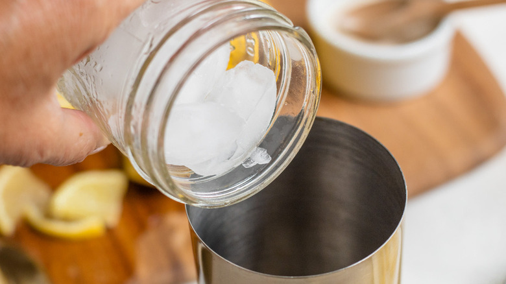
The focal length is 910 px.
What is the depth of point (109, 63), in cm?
30.6
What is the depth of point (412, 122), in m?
0.601
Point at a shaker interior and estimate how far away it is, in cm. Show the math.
Position in the image: (313, 209)
Edge pixels: (216, 252), (399, 170)
Apparent span = sqrt((399 - 216)^2 + (252 - 170)^2) = 201 px
Real span: about 7.8 cm
Distance from the camera = focal length * real span / apparent span = 910 * 7.8 / 201 = 35.3 cm
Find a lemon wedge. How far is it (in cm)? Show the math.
Position in the image: (65, 225)
Edge pixels: (26, 218), (105, 231)
Apparent span = sqrt((105 - 26)^2 + (231 - 218)^2) = 80 px
Real span: about 4.7 cm
Distance from the camera = focal length * real span / apparent span = 910 * 4.7 / 80 = 53.5 cm
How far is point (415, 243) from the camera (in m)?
0.494
